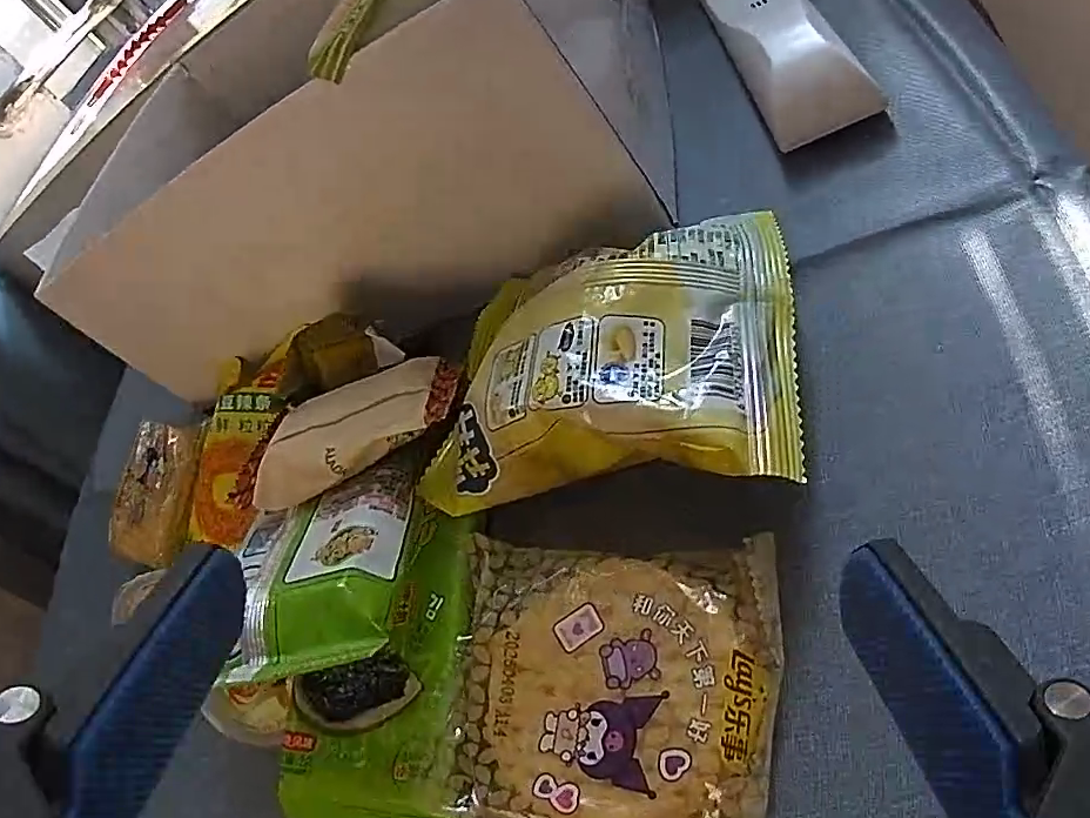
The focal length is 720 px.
Say someone nudges the small beige wrapped snack seen at 350,429 straight toward the middle of the picture. Would it slide right or left?
Right.
Which of the small beige wrapped snack seen at 350,429 or the white remote seen at 791,59 could be slid left, as the camera sees it, without getting any closer to the other?
The small beige wrapped snack.
